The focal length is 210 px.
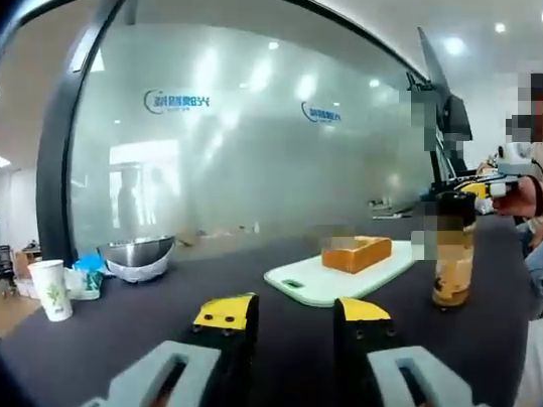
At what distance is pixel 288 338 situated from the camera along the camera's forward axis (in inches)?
6.42

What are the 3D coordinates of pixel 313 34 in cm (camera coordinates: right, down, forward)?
(23.5, -105.8, 99.8)

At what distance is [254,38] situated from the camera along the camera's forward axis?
80.4cm

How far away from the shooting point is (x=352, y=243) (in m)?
0.348

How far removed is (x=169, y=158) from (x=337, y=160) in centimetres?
73.4

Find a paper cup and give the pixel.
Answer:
(52, 288)

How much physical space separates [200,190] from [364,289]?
0.585m

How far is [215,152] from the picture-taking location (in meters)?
0.704

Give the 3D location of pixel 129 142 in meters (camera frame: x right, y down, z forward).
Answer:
(-0.473, -0.199, 0.566)

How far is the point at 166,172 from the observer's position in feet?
2.052

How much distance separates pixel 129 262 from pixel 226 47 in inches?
35.07

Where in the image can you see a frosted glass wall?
[264, 145]

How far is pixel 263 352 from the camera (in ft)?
0.484

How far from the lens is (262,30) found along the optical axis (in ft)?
2.722

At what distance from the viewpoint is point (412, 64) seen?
170.3 cm

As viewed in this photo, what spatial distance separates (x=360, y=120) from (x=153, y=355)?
4.215ft

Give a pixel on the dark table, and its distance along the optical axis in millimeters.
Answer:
(163, 311), 242 millimeters

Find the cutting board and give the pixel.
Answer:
(309, 284)

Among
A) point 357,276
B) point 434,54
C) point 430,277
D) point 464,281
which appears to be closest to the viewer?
point 464,281

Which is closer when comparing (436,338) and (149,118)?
(436,338)

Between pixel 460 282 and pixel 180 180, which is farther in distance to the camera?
pixel 180 180

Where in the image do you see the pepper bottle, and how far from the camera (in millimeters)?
(452, 266), 127 millimeters

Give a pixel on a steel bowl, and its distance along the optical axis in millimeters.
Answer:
(137, 257), 358 millimeters
